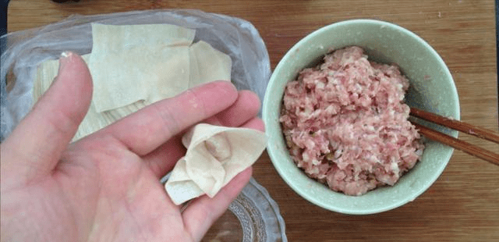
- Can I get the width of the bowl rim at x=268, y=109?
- The bowl rim at x=268, y=109: about 4.9 in.
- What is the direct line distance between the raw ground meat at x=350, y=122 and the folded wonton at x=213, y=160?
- 3.7 in
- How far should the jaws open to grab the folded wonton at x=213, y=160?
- roughly 1.7 in
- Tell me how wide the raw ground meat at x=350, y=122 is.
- Roughly 3.5 in.
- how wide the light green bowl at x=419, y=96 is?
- 5.0 in, roughly.
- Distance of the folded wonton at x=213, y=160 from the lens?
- Around 20.8 in.
